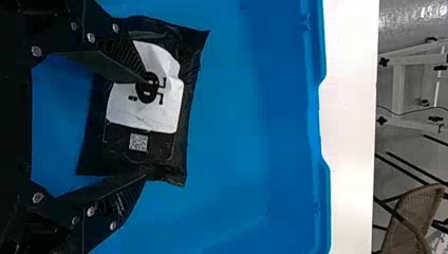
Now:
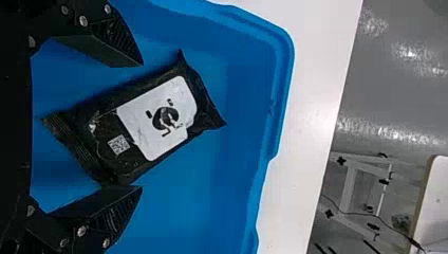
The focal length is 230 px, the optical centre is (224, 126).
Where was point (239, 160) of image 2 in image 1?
[284, 96]
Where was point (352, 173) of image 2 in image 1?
[399, 70]
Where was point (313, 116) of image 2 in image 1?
[350, 20]
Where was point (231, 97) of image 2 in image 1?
[255, 31]
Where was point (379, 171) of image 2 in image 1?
[433, 58]
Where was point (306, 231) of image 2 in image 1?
[369, 144]
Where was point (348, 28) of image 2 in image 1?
out of view
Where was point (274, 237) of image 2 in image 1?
[338, 160]
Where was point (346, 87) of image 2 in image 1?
out of view
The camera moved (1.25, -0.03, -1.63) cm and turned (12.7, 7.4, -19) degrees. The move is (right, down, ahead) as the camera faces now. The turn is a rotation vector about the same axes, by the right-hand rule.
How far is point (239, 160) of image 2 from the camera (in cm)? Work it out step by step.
Match in image 1: (284, 96)
Lens distortion: small
Corrected for the turn = (284, 96) rotated by (-12.7, -7.4, 19) degrees = (252, 162)
Parallax in x = 252 − 239 = 13 px
Pixels from centre = 252 − 224 = 28 px
Depth = (focal length × move right − pixels from centre × move ahead) ÷ parallax = (230 × 1.25 − 28 × (-1.63)) ÷ 13 = (287.5 − (-45.64)) ÷ 13 = 333.14 ÷ 13 = 25.6 cm
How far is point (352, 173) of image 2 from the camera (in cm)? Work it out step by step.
Match in image 1: (399, 70)
Lens distortion: small
Corrected for the turn = (399, 70) rotated by (-12.7, -7.4, 19) degrees = (356, 173)
Parallax in x = 356 − 352 = 4 px, too small to triangulate
Depth ≈ 108.5 cm
